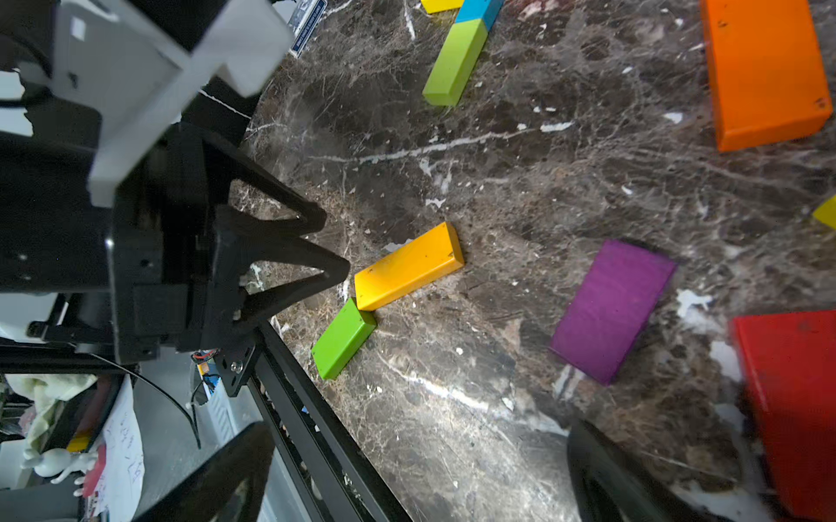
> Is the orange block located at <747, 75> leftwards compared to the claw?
No.
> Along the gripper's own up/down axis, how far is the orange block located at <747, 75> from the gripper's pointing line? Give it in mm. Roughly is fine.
Up 101 mm.
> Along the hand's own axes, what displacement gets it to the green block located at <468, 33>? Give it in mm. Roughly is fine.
Right 41 mm, up 140 mm, forward 224 mm.
